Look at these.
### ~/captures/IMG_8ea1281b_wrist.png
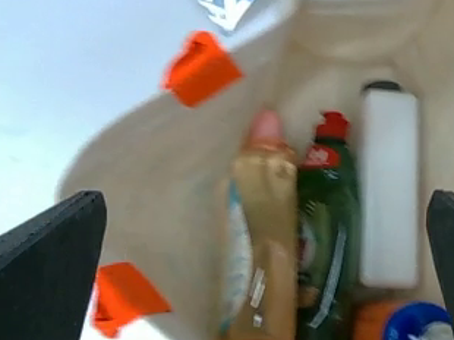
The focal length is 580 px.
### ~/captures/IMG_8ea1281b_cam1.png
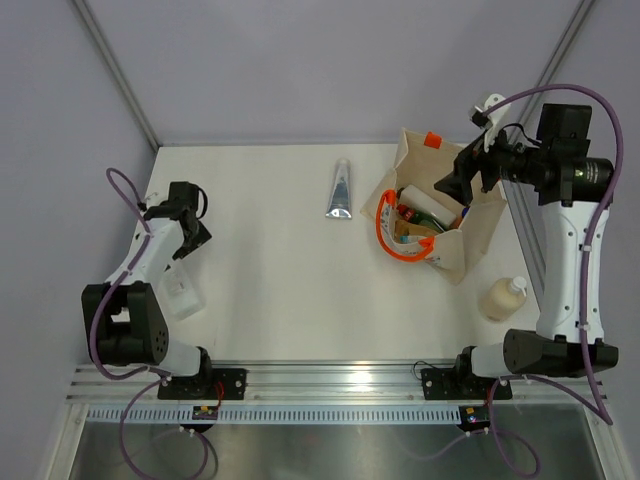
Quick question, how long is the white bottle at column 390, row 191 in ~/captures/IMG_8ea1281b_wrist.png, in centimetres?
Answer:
15.6
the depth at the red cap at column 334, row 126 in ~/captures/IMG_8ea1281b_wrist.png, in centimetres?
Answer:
48.2
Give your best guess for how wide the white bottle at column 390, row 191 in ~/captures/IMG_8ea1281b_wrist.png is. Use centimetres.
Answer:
4.5
